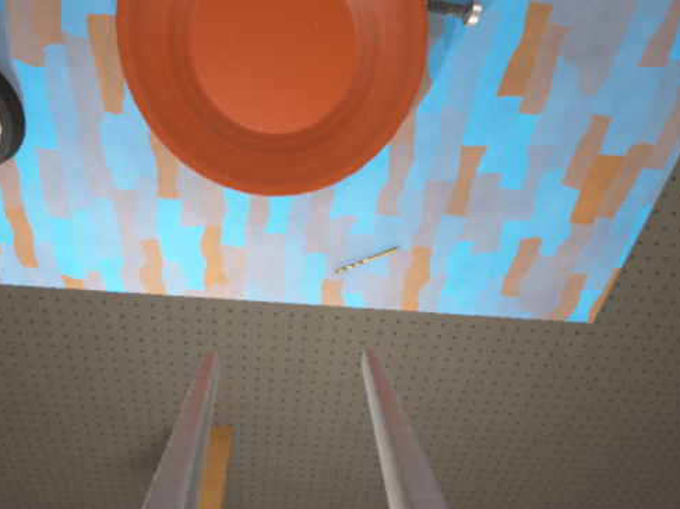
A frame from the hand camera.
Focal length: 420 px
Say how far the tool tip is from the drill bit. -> The drill bit sits 27.6 centimeters from the gripper's fingertips.
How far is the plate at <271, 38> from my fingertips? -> The distance from the fingertips to the plate is 24.8 centimeters.
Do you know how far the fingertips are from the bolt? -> The Euclidean distance from the gripper fingertips to the bolt is 26.7 centimeters.
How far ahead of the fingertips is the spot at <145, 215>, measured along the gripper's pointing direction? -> Along where the gripper points, the separation between its tips and the spot at <145, 215> is 24.6 centimeters.
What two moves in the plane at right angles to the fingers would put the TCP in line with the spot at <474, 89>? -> To center the spot at <474, 89> on the tool axis, the gripper moves 13.8 centimeters to the right and 2.1 centimeters up.
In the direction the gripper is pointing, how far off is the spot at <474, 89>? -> Projected onto the approach axis, the distance from the fingertips to the spot at <474, 89> comes to 24.0 centimeters.
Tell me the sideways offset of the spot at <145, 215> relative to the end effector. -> The off-center distance of the spot at <145, 215> from the gripper centerline is 12.0 centimeters to the left.
